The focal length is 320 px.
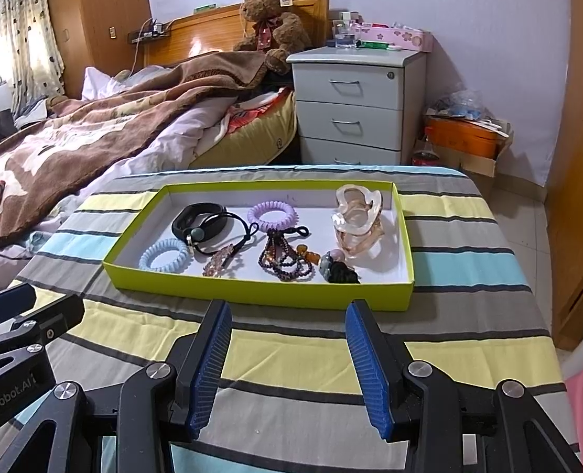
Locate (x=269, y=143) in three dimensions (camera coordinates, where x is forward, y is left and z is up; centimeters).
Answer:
(105.8, 7.3, 31.5)

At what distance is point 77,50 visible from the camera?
5.349 ft

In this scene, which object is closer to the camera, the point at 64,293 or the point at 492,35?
the point at 64,293

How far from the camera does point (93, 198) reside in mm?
451

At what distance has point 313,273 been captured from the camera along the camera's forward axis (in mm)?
282

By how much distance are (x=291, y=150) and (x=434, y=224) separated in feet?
3.17

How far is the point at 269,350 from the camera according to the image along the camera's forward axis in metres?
0.23

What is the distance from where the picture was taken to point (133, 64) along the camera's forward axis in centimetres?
184.0

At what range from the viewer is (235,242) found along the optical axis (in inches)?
12.73

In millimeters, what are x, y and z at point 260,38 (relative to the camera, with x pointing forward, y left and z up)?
(1119, 121, 796)

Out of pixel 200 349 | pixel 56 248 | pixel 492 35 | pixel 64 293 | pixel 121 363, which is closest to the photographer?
pixel 200 349

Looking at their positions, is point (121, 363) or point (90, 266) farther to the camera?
point (90, 266)

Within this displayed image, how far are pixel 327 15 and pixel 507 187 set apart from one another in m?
1.10

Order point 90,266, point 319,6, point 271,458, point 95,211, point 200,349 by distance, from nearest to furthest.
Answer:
point 200,349
point 271,458
point 90,266
point 95,211
point 319,6

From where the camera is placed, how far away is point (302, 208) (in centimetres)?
36.5

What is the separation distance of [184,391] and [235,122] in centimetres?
100.3

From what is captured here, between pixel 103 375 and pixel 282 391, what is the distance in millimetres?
145

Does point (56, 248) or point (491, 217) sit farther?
point (56, 248)

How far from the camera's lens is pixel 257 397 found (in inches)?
7.76

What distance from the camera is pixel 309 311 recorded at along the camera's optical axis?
0.828 feet

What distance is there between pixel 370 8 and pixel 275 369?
145.6 centimetres

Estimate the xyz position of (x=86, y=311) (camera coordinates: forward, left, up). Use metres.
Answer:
(0.262, 0.198, -0.074)

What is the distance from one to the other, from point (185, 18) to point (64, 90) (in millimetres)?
1361
